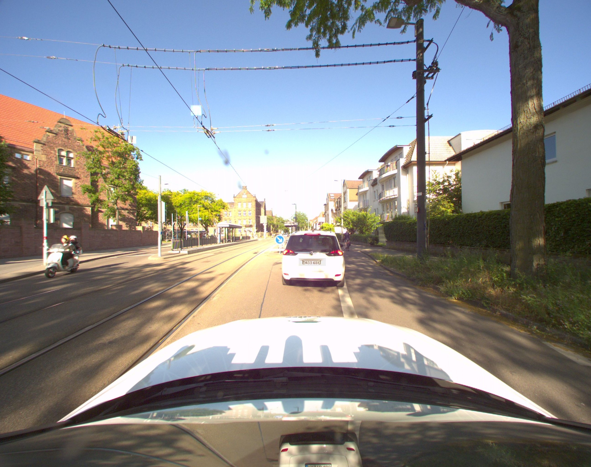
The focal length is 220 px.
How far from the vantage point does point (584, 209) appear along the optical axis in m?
6.09

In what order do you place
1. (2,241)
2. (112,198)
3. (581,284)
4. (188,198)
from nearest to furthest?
(581,284)
(2,241)
(112,198)
(188,198)

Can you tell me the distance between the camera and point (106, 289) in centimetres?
669

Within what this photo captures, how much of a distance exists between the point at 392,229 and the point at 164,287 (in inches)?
627

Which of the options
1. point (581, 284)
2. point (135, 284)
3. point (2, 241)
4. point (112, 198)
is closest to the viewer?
point (581, 284)

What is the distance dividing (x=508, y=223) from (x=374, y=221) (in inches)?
979

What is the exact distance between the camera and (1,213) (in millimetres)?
16005

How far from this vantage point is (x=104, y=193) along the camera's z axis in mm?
34778

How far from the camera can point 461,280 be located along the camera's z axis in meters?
5.48

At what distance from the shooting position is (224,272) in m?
8.99

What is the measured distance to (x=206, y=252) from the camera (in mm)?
20066

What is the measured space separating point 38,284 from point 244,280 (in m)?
7.04

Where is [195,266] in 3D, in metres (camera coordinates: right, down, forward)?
(-5.08, 1.67, 10.82)

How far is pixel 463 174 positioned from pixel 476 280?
15363 mm

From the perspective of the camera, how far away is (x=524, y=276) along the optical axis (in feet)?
12.5

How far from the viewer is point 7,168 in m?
16.7

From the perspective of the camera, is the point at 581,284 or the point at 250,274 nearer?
the point at 581,284

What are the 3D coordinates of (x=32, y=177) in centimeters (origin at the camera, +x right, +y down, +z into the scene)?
(-3428, -686, 2838)

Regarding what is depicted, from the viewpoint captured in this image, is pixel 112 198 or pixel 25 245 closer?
pixel 25 245

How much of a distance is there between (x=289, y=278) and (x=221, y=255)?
1166cm

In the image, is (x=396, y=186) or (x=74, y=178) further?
(x=74, y=178)

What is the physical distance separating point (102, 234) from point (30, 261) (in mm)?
10824

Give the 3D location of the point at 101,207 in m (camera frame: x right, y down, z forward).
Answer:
(-30.75, -3.82, 34.27)
